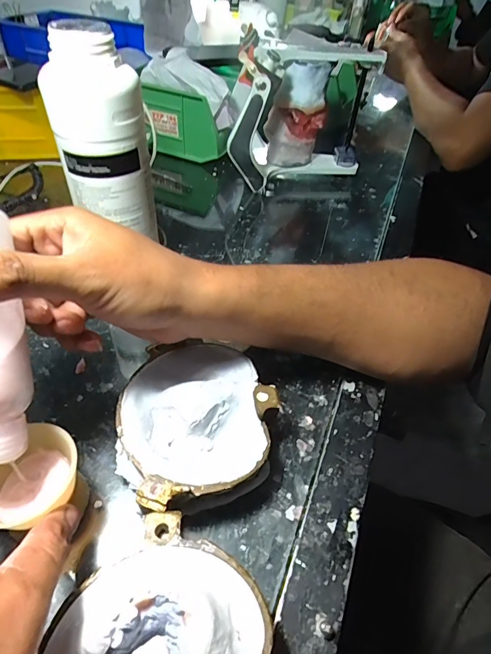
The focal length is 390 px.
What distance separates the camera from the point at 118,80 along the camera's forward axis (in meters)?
0.266

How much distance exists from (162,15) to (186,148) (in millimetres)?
242

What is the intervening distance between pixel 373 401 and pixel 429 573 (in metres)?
0.248

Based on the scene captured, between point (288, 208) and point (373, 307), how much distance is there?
32.4 cm

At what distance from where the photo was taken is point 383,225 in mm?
469

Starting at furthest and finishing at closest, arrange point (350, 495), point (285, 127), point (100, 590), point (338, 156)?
1. point (338, 156)
2. point (285, 127)
3. point (350, 495)
4. point (100, 590)

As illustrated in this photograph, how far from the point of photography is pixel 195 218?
0.642m

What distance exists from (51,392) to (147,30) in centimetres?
58.4

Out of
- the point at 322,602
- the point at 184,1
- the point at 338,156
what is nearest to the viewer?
the point at 322,602

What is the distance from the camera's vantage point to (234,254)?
16.35 inches

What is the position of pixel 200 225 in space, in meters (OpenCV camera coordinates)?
(-0.076, -0.171, 0.651)

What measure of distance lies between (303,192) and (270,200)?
47mm

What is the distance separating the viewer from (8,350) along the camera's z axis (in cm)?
18.3

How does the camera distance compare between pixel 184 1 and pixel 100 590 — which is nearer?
pixel 100 590

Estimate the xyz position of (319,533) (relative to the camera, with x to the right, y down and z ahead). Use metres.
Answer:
(0.044, 0.121, 0.228)

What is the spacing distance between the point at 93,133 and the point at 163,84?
0.318 m

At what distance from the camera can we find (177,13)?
0.641m

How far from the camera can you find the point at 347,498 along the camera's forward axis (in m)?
0.243

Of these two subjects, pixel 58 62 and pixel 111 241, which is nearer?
pixel 111 241

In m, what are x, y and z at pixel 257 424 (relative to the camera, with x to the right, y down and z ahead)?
(0.007, 0.060, 0.241)

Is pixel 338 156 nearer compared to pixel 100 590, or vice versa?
pixel 100 590

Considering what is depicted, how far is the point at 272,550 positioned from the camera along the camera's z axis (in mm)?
219

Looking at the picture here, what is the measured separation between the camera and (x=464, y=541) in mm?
457
